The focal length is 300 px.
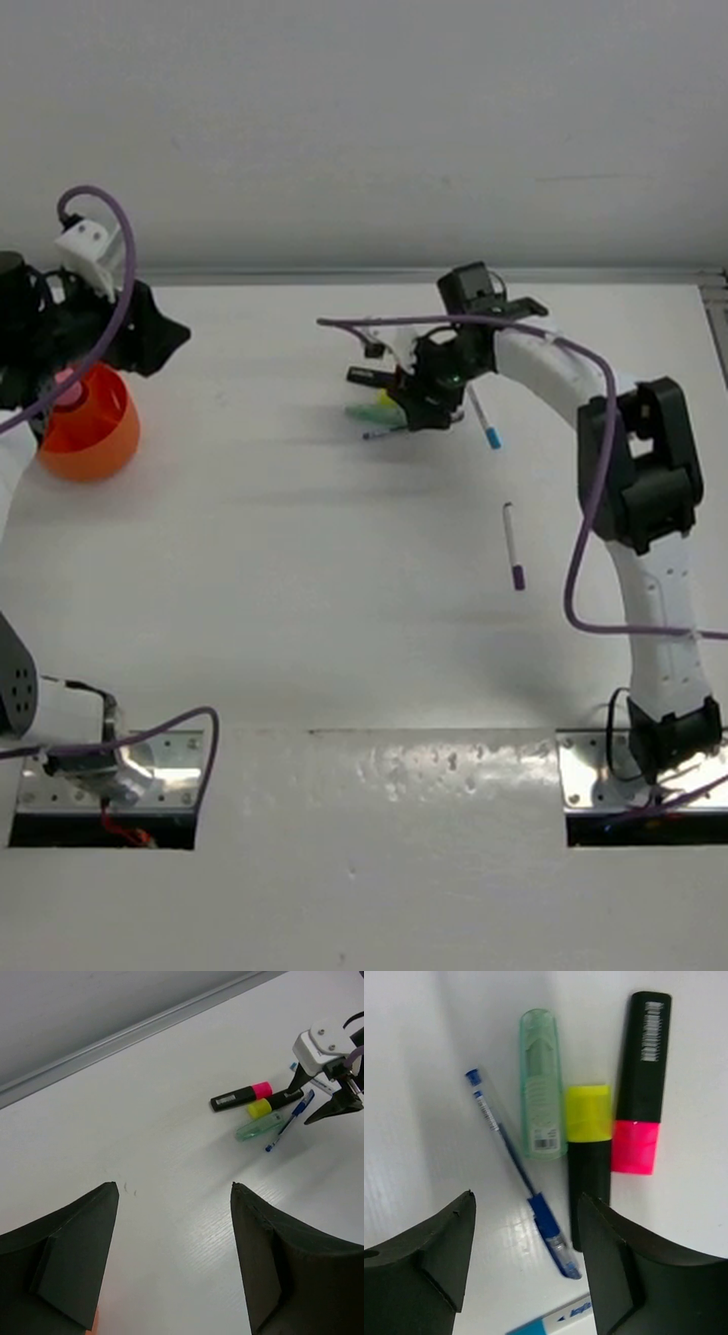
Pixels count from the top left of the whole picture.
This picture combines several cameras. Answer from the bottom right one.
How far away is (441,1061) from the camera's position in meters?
0.17

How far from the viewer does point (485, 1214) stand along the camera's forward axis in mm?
189

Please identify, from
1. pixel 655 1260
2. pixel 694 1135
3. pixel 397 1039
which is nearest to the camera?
pixel 655 1260

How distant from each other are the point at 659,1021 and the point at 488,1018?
0.318 ft

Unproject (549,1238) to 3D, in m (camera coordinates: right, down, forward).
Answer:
(0.002, 0.055, 0.193)

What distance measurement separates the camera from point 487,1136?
18.1 centimetres

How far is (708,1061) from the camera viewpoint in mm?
191

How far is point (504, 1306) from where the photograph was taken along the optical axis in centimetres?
20.2

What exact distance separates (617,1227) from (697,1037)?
0.486 feet

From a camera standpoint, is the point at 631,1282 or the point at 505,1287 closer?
the point at 631,1282

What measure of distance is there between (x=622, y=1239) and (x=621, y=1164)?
0.10 meters

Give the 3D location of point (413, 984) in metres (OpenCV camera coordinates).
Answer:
(-0.074, -0.094, 0.162)

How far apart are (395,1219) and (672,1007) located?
0.704 feet

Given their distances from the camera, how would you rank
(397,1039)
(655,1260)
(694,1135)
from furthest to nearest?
(694,1135) → (397,1039) → (655,1260)

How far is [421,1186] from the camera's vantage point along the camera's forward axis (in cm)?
18.1

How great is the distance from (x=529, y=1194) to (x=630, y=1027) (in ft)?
0.38

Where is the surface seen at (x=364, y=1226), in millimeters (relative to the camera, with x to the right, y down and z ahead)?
(-114, 46, 181)

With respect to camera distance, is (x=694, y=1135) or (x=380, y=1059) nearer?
(x=380, y=1059)

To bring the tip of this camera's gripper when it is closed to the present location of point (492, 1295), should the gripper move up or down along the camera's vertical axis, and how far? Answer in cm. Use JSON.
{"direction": "down", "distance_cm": 7.3}

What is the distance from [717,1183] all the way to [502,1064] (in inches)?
6.40

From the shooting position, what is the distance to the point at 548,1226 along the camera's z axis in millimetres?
191

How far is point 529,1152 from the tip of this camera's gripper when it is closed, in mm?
36

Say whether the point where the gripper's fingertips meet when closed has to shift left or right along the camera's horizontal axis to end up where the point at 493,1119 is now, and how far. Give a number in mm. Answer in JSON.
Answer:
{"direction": "left", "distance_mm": 22}

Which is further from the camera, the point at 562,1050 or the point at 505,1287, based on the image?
the point at 505,1287

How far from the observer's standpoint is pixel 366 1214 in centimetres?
18.0

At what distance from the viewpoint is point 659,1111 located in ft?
0.58

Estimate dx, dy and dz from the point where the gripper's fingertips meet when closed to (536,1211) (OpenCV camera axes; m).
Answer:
(0.004, 0.014, 0.041)
